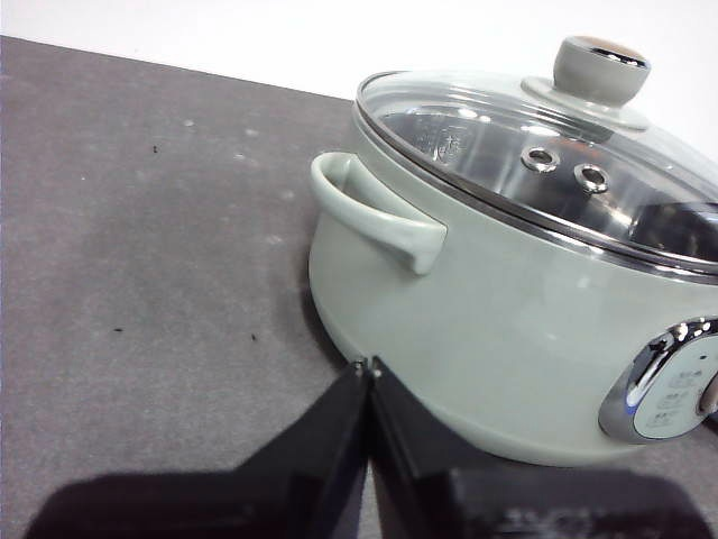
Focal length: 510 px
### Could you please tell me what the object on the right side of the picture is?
It is a pale green electric cooking pot with a glass lid.

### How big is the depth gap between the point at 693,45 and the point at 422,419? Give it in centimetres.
78.8 cm.

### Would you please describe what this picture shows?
A pale green electric pot with a clear lid and a control dial sits on a dark grey surface, with the dark jaws of a gripper at the bottom edge.

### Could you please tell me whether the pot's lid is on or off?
It is on.

